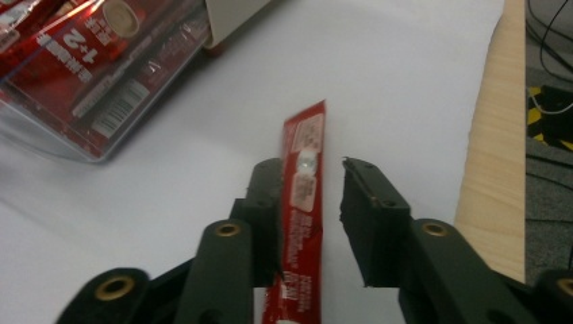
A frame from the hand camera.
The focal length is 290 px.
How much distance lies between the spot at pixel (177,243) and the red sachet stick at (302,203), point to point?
Around 61 millimetres, point to point.
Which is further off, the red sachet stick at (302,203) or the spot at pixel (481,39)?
The spot at pixel (481,39) is the more distant one.
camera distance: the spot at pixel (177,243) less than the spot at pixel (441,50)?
yes
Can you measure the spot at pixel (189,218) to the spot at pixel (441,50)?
roughly 217 millimetres
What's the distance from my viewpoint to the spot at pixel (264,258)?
Around 75 millimetres.
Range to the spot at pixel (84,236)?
The camera is 133 millimetres from the spot at pixel (84,236).
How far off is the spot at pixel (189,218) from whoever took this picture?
The depth is 139 millimetres.
